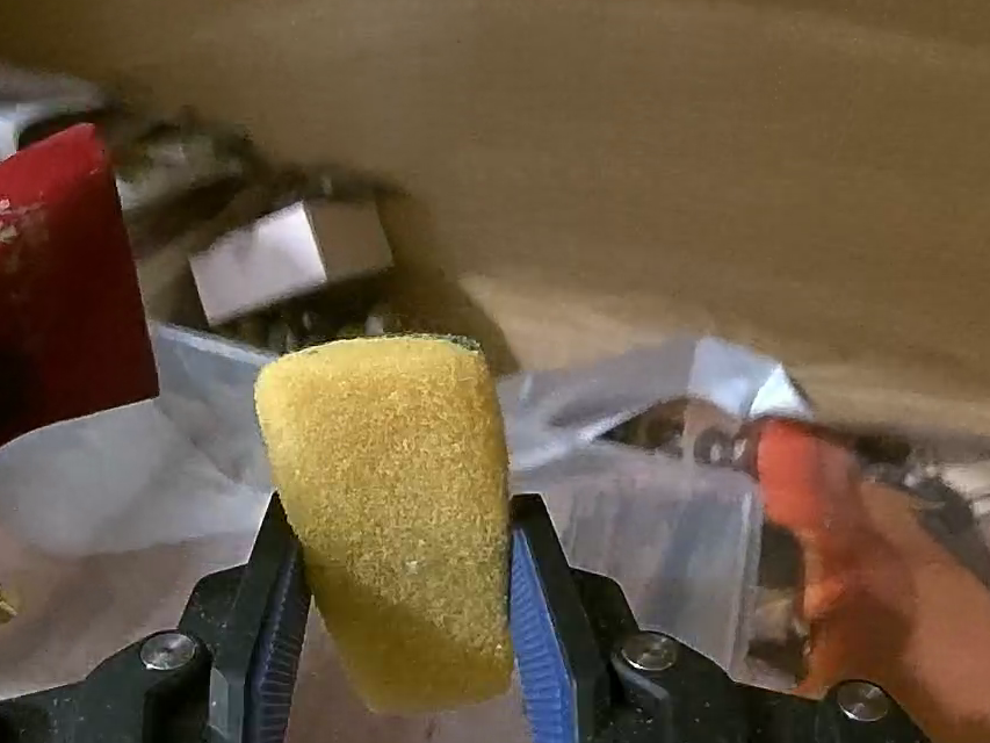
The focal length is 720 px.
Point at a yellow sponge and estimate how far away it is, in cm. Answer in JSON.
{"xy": [384, 435], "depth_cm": 10.8}
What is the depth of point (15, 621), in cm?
24.2
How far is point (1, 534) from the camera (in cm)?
25.8
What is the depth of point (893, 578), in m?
0.239
